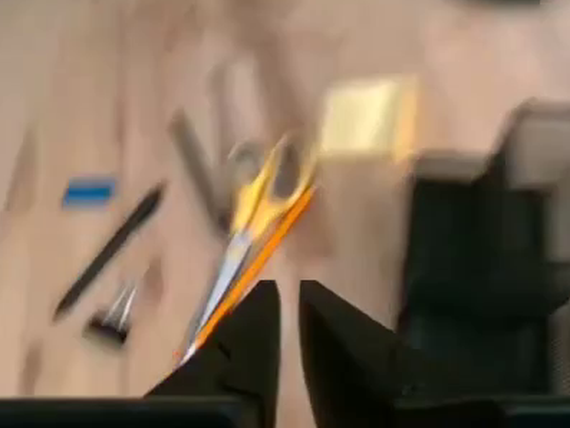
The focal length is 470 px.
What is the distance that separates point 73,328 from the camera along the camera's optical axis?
0.362 m

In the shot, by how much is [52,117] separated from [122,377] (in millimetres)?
280

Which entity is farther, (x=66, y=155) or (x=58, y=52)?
(x=58, y=52)

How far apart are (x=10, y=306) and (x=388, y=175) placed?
336 mm

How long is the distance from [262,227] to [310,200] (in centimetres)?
4.8

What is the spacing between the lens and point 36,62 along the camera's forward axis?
0.503 m

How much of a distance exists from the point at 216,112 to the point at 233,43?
88 millimetres

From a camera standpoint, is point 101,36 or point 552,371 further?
point 101,36

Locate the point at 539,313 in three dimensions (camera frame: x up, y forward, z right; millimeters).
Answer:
(-68, 328, 172)

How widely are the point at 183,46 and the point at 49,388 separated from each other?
351 mm

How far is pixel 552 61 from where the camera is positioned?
0.429m

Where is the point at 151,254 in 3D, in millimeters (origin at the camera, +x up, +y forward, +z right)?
(-34, 384, -112)

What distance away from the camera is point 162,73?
18.61 inches

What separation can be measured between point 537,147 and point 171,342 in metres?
0.282

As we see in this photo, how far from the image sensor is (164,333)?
35.3 cm

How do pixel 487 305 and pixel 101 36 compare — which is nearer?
pixel 487 305

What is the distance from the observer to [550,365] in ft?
1.045

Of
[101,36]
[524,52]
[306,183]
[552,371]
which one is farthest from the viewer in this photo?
[101,36]

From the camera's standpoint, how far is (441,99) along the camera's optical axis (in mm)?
423

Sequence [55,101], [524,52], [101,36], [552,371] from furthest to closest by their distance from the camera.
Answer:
[101,36]
[55,101]
[524,52]
[552,371]

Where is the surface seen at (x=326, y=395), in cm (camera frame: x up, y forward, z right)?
(-3.2, 8.2, 0.7)

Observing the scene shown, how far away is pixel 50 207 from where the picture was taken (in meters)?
0.415

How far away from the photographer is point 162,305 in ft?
1.194
